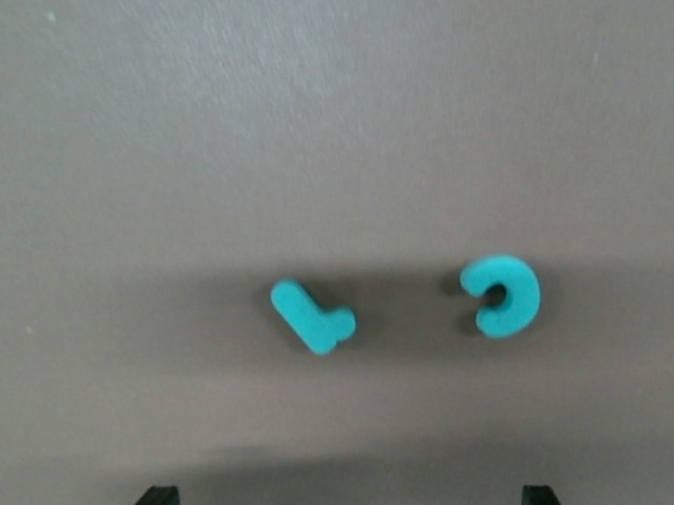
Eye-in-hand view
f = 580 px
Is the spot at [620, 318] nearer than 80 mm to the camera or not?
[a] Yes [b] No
b
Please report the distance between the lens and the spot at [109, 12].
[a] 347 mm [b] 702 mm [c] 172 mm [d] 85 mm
c
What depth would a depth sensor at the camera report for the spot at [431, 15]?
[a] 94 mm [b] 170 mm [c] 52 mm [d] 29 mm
b
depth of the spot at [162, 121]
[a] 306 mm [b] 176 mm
b
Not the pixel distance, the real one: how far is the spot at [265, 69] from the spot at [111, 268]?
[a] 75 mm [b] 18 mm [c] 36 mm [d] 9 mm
a
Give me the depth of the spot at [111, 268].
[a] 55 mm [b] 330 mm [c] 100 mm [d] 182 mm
d
